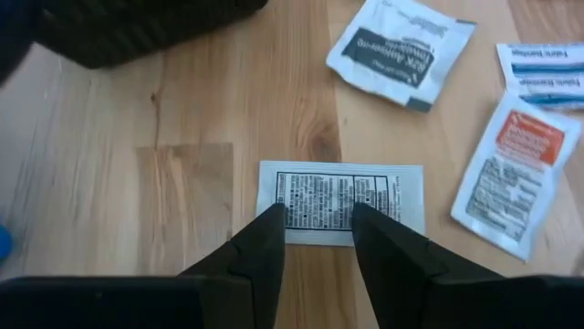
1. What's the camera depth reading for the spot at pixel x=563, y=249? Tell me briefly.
The depth is 0.107 m.
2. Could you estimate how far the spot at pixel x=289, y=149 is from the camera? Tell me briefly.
It's 0.120 m away.
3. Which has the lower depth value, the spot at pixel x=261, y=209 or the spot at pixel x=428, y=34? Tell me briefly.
The closer one is the spot at pixel x=261, y=209.
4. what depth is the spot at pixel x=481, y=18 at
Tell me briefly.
I'd estimate 0.137 m.
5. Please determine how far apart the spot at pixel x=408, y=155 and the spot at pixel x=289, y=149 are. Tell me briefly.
About 0.048 m apart.
